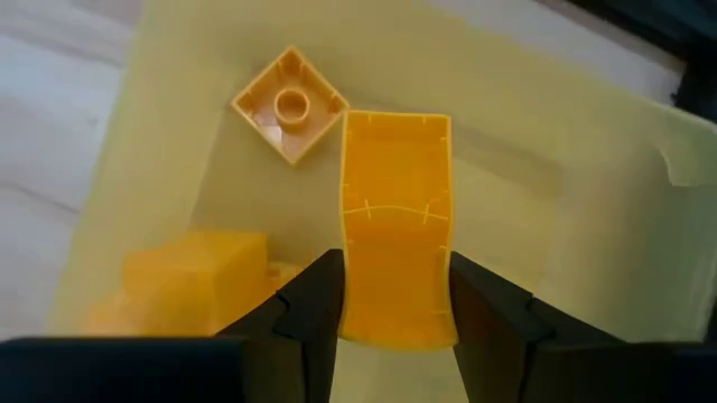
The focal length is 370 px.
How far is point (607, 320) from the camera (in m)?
0.184
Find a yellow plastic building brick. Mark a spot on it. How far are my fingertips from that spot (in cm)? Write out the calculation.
Where the fingertips would meet: pixel (393, 265), depth ≈ 10.9 cm
Yellow plastic building brick: pixel (289, 104), depth ≈ 14.2 cm
Ahead = object depth - fingertip depth = 14.2 - 10.9 = 3.3 cm
Right of the fingertips ≈ -3.7 cm
Down from the fingertips ≈ -5.7 cm
Total distance = sqrt(ahead^2 + right^2 + down^2) = sqrt(3.3^2 + (-3.7)^2 + (-5.7)^2) = 7.6 cm
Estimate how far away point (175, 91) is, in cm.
15.1
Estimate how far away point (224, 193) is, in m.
0.155
